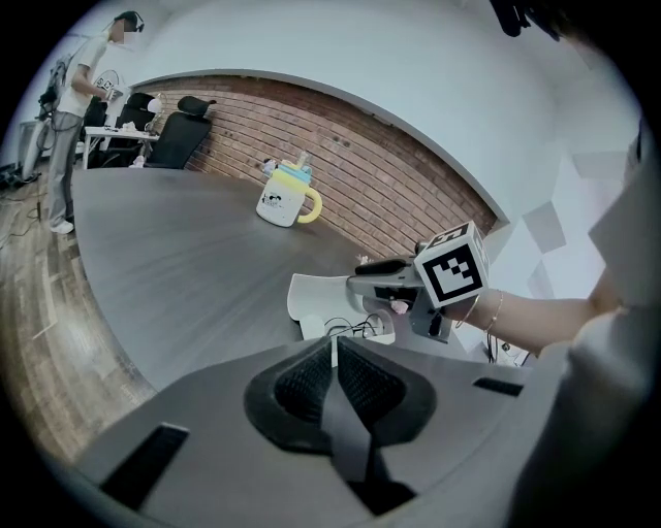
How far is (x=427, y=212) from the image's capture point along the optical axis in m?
0.811

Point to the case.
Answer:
(309, 294)

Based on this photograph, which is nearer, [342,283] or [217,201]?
[342,283]

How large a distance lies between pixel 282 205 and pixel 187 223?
0.232m

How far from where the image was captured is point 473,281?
12.6 centimetres

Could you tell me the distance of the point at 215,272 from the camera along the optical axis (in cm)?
17.1

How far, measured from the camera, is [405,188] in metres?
0.787

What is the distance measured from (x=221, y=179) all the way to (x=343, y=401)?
777mm

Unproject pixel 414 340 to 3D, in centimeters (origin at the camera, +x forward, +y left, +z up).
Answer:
(28.8, -17.7, -16.7)

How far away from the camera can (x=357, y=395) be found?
77mm

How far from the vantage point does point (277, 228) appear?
40.3cm

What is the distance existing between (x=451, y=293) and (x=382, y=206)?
0.802 m

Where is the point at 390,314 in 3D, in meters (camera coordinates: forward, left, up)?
(0.336, -0.138, -0.119)

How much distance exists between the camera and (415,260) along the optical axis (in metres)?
0.155

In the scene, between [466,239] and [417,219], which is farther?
[417,219]

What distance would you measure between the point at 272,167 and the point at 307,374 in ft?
1.528

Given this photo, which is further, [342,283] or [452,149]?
[452,149]

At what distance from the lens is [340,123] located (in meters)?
0.716
